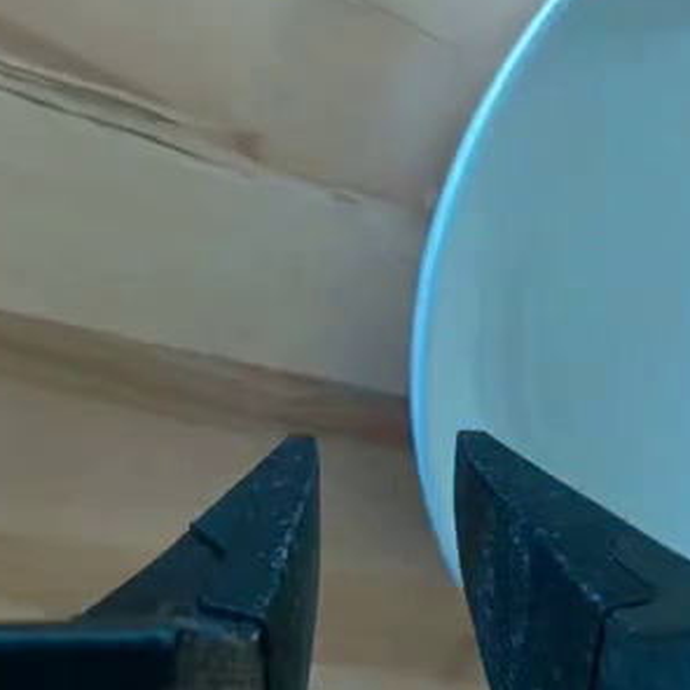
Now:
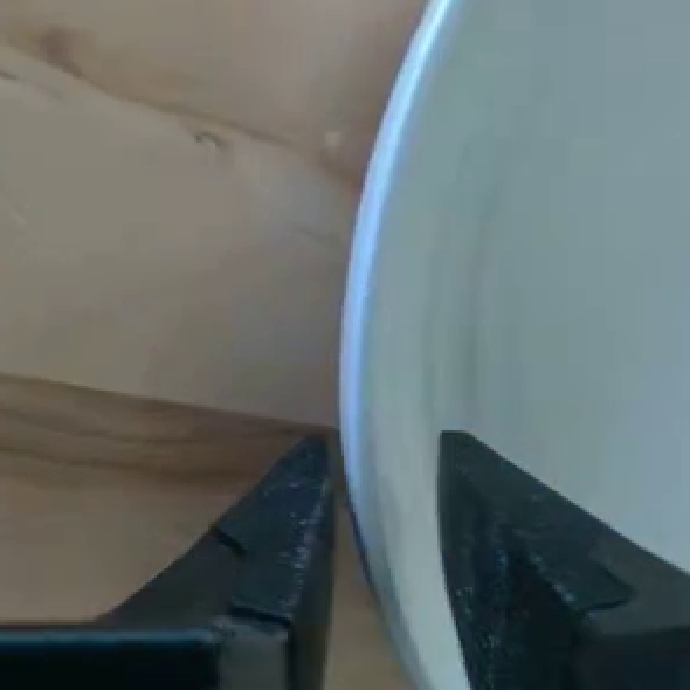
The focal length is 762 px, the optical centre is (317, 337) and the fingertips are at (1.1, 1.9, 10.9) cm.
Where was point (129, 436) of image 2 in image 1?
[281, 399]
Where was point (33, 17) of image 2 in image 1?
[235, 127]
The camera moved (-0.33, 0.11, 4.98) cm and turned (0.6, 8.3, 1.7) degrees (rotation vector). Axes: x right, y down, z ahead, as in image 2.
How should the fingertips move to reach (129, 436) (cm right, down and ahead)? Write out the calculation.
In image 1: (281, 399)
Lens distortion: small
Corrected for the turn = (281, 399) rotated by (-0.6, -8.3, -1.7) degrees = (171, 411)
Parallax in x = 171 - 129 = 42 px
Pixels from centre = 171 - 317 = -146 px
Depth = (focal length · move right - pixels from centre · move ahead) / parallax = (762 · (-0.33) - (-146) · 4.98) / 42 = (-251.46 - (-727.08)) / 42 = 475.62 / 42 = 11.3 cm
Right of the camera = (x - centre x) · depth / focal length = (129 - 317) · 11.3 / 762 = -2.8 cm
Down from the camera = (y - centre y) · depth / focal length = (436 - 337) · 11.3 / 762 = 1.5 cm
Offset = (right, down, depth) - fingertips = (-2.8, 1.5, 11.3) - (1.1, 1.9, 10.9) = (-3.9, -0.4, 0.4) cm
Would the fingertips close on that exact spot? maybe
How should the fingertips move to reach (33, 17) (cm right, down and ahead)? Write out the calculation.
In image 1: (235, 127)
Lens distortion: small
Corrected for the turn = (235, 127) rotated by (-0.6, -8.3, -1.7) degrees = (115, 134)
Parallax in y = 134 - 17 = 117 px
Pixels from centre = 134 - 337 = -203 px
Depth = (focal length · move down - pixels from centre · move ahead) / parallax = (762 · 0.11 - (-203) · 4.98) / 117 = (83.82 - (-1010.94)) / 117 = 1094.76 / 117 = 9.4 cm
Right of the camera = (x - centre x) · depth / focal length = (33 - 317) · 9.4 / 762 = -3.5 cm
Down from the camera = (y - centre y) · depth / focal length = (17 - 337) · 9.4 / 762 = -3.9 cm
Offset = (right, down, depth) - fingertips = (-3.5, -3.9, 9.4) - (1.1, 1.9, 10.9) = (-4.6, -5.8, -1.5) cm
Would the fingertips close on that exact spot? no
